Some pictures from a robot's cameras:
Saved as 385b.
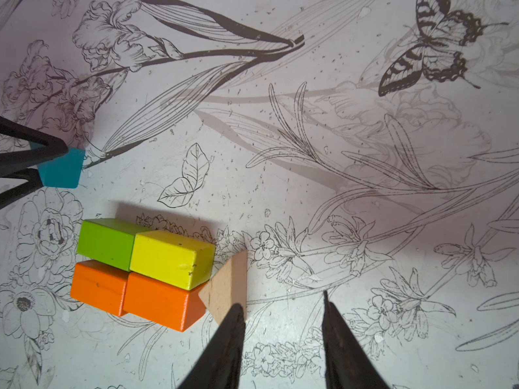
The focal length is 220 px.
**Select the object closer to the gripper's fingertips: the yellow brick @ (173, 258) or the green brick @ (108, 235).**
the yellow brick

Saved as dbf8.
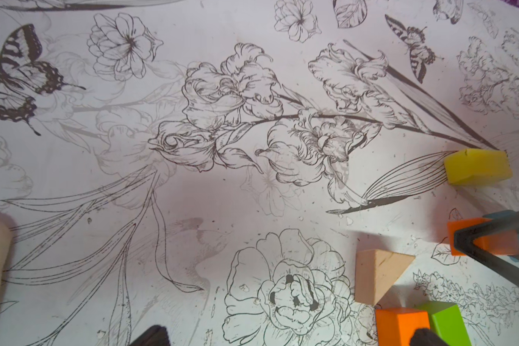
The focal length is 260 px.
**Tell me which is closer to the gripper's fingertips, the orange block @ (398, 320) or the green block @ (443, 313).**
the orange block

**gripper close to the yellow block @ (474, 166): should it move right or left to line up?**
right

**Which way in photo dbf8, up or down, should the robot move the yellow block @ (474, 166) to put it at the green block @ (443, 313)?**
down

